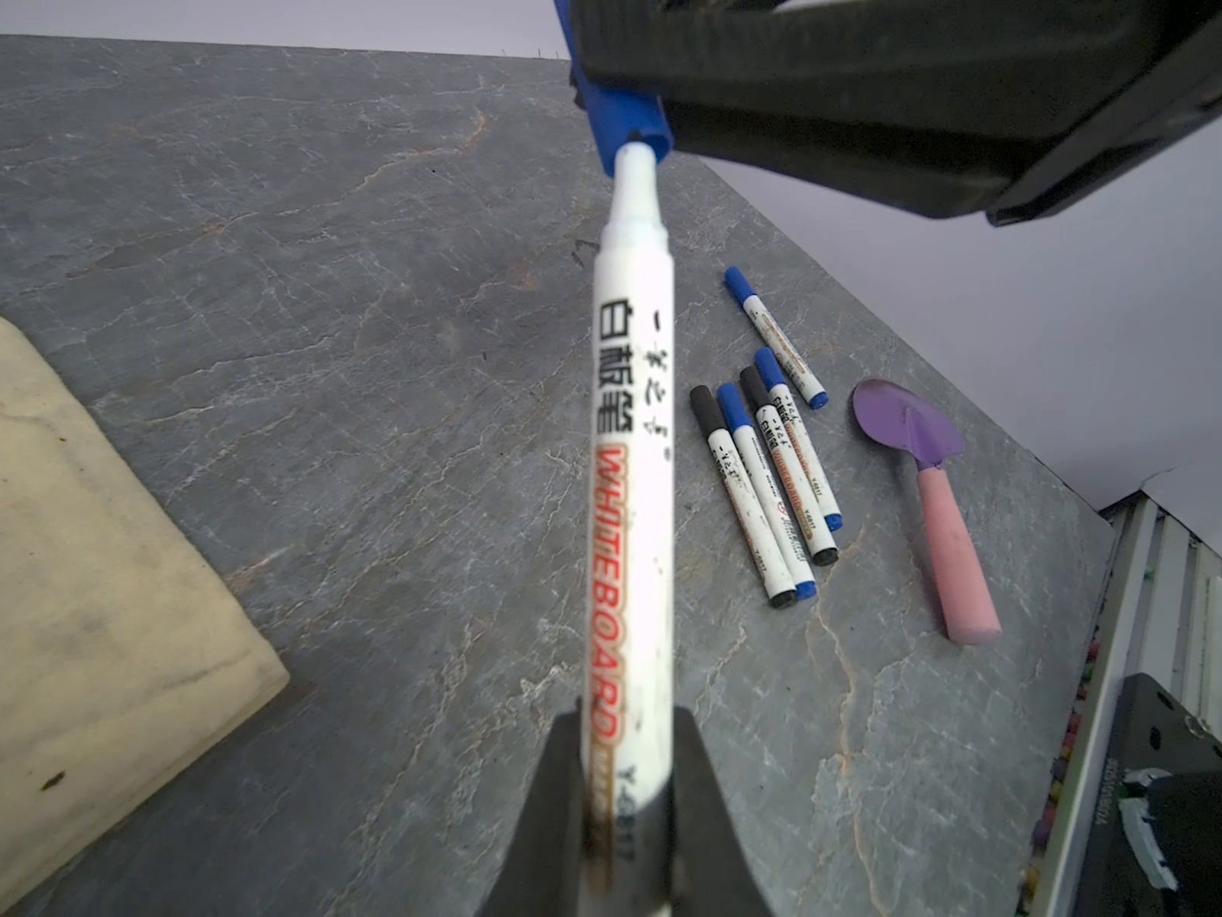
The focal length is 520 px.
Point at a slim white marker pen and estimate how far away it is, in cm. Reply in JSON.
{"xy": [736, 415], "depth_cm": 33.0}
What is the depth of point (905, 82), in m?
0.07
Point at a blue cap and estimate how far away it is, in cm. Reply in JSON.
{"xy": [625, 116], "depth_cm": 9.2}
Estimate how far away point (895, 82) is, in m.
0.07
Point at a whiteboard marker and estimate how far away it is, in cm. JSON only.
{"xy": [793, 361], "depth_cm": 38.2}
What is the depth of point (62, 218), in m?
0.27
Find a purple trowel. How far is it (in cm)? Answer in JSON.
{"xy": [900, 418], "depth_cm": 36.9}
